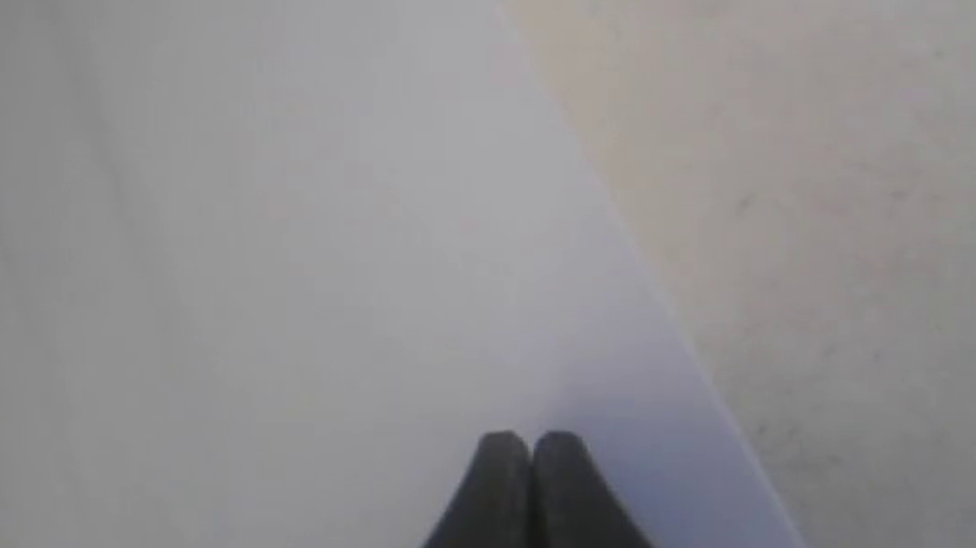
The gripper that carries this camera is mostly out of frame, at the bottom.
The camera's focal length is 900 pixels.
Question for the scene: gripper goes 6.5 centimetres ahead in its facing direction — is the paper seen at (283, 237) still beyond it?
No.
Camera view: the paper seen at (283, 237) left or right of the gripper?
Left.
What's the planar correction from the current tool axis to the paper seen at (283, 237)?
Left by 4.0 centimetres, up by 2.6 centimetres.
